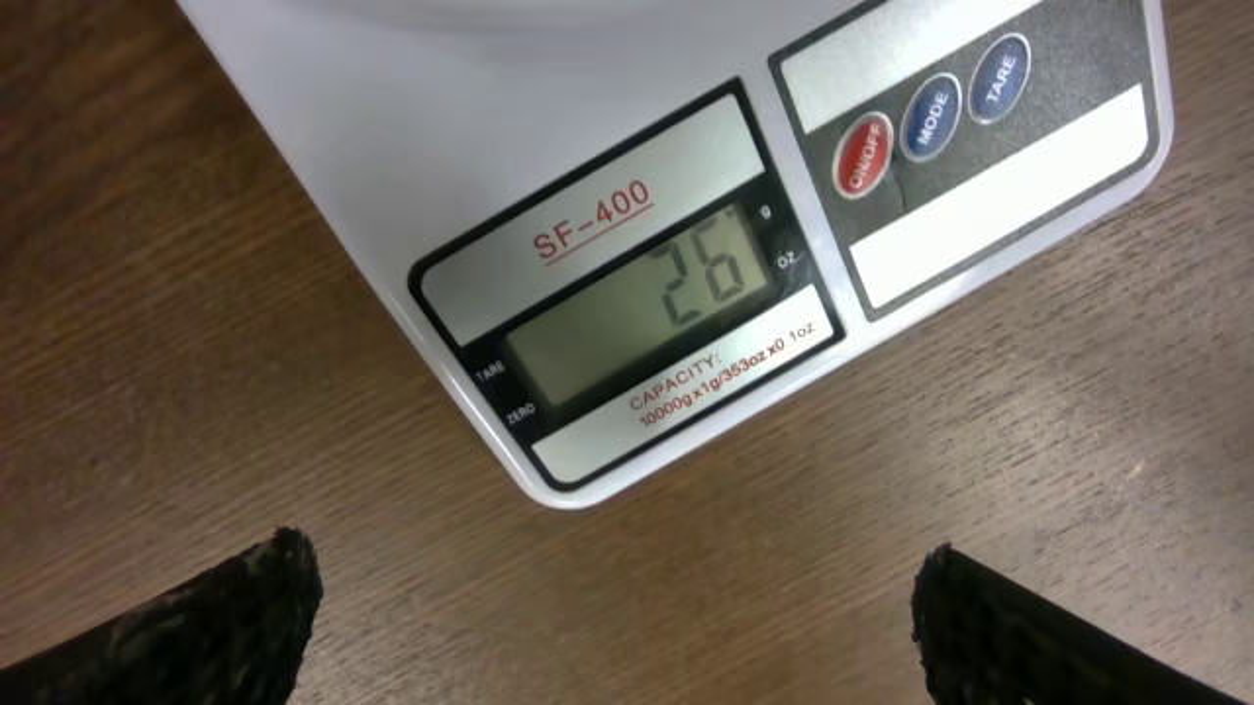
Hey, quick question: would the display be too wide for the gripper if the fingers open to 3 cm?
no
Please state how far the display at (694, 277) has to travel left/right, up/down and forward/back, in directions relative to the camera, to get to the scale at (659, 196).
left: 0.7 cm, then up: 1.4 cm, then back: 0.7 cm
